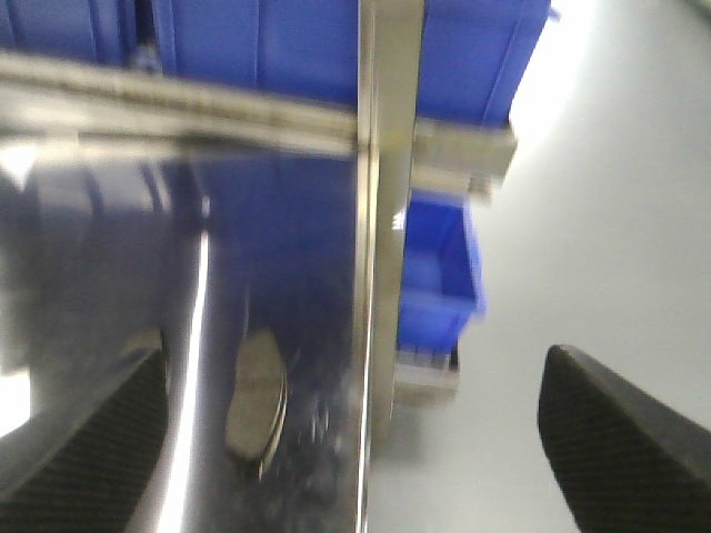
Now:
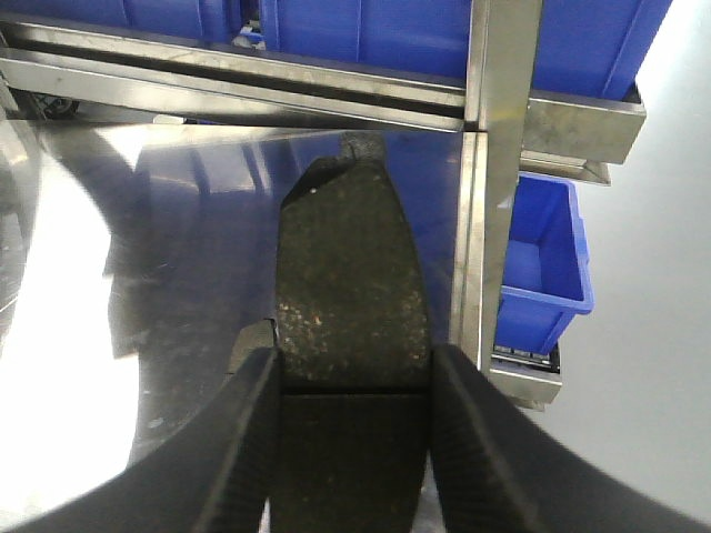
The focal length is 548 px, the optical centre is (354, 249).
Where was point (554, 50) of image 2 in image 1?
[436, 78]
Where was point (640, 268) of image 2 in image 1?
[531, 278]
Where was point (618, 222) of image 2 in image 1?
[510, 237]
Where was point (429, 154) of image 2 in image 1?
[324, 172]
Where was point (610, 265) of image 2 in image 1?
[505, 277]
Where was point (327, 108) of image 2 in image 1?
[225, 128]
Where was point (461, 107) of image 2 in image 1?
[354, 128]
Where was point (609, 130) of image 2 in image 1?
[486, 151]
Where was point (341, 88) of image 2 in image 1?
[239, 109]
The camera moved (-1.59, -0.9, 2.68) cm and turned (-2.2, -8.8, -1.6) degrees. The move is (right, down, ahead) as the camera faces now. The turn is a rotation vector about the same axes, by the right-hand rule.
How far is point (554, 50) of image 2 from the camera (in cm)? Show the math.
Match in image 1: (436, 78)
Lens distortion: small
Without the rotation = (436, 78) rotated by (2.2, 8.8, 1.6) degrees = (532, 51)
Shift in x = 532 - 554 = -22 px
Pixels from centre = 532 - 354 = 178 px
Depth = (focal length * move right - pixels from centre * move ahead) / shift = (548 * (-1.59) - 178 * 2.68) / (-22) = (-871.32 - 477.04) / (-22) = -1348.36 / (-22) = 61.3 cm
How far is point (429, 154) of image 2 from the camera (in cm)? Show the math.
Match in image 1: (324, 172)
Lens distortion: small
Without the rotation = (324, 172) rotated by (2.2, 8.8, 1.6) degrees = (411, 150)
Shift in x = 411 - 429 = -18 px
Pixels from centre = 411 - 354 = 57 px
Depth = (focal length * move right - pixels from centre * move ahead) / shift = (548 * (-1.59) - 57 * 2.68) / (-18) = (-871.32 - 152.76) / (-18) = -1024.08 / (-18) = 56.9 cm
